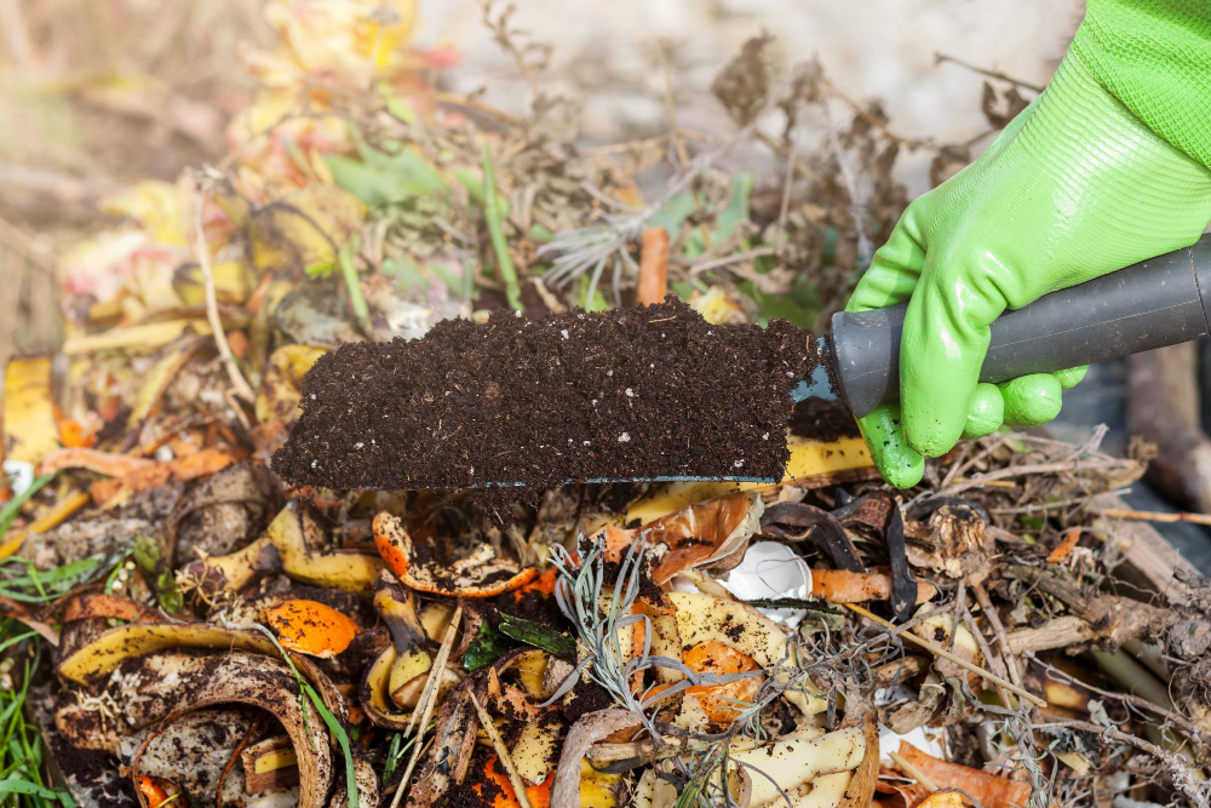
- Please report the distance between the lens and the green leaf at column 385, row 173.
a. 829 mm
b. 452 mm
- b.
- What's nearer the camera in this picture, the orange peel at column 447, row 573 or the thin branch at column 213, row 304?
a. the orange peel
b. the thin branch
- a.
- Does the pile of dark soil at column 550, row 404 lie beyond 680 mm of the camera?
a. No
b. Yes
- a.
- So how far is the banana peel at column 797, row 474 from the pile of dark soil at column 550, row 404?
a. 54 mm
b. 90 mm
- b.
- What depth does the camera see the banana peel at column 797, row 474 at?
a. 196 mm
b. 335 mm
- b.
